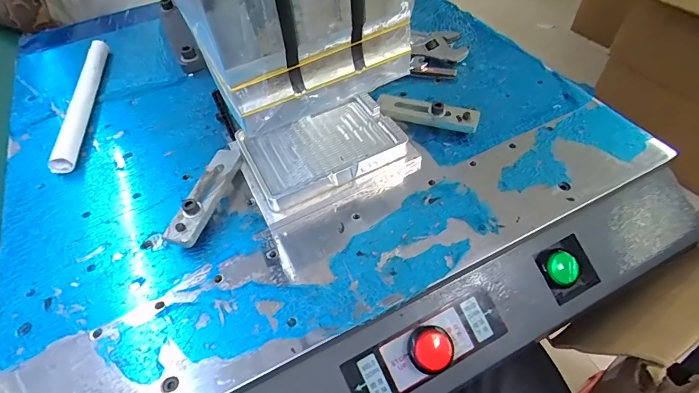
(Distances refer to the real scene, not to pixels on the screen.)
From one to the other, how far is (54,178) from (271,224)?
12.04 inches

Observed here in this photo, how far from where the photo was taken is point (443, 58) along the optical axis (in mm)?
596

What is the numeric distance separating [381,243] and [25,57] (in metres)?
0.735

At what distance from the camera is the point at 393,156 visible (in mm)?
466

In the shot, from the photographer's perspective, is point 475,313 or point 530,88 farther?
point 530,88

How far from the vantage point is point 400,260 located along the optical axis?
15.81 inches

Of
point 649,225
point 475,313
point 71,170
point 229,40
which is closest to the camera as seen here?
point 229,40

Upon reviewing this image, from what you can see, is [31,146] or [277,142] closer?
[277,142]

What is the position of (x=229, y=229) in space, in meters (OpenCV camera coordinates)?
(-0.134, 0.037, 0.442)

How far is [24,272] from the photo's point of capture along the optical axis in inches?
16.56

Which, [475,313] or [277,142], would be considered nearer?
[475,313]

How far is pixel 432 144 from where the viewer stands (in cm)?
50.5

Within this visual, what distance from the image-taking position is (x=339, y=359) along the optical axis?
372 mm

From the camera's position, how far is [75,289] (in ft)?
1.336

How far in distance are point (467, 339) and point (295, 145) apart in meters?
0.288

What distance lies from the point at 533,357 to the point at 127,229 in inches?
20.46

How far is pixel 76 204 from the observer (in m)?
0.482

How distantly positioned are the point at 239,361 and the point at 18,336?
22.1 centimetres

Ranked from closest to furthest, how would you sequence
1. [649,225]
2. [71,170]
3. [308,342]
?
[308,342], [649,225], [71,170]

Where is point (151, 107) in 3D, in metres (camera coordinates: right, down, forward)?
(-0.299, -0.135, 0.596)

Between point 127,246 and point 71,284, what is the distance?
63mm

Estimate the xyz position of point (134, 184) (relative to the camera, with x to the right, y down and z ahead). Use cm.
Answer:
(-27.0, -1.5, 49.5)

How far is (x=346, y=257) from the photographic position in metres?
0.409
